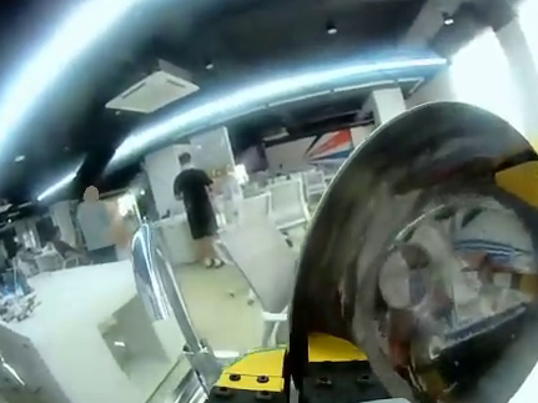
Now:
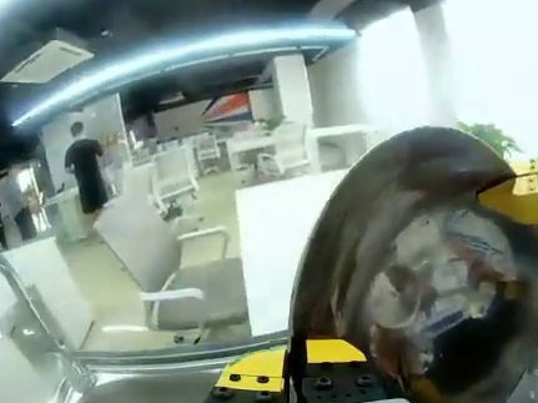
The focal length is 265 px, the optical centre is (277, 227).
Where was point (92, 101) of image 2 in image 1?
[199, 134]
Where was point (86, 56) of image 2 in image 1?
[192, 89]
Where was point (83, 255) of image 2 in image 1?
[189, 277]
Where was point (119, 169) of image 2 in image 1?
[228, 200]
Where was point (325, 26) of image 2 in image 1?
[417, 56]
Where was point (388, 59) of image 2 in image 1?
[480, 85]
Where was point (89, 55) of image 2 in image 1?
[194, 88]
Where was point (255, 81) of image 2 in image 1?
[355, 117]
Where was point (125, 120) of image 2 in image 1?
[234, 153]
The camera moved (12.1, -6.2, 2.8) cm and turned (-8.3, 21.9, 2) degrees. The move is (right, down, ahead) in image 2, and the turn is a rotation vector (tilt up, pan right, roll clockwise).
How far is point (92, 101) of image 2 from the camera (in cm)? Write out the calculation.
In image 1: (199, 134)
Lens distortion: too large to triangulate
Estimated depth ≈ 321.2 cm
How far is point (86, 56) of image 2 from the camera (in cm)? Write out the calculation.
In image 1: (192, 89)
Lens distortion: too large to triangulate
Estimated depth ≈ 215.9 cm
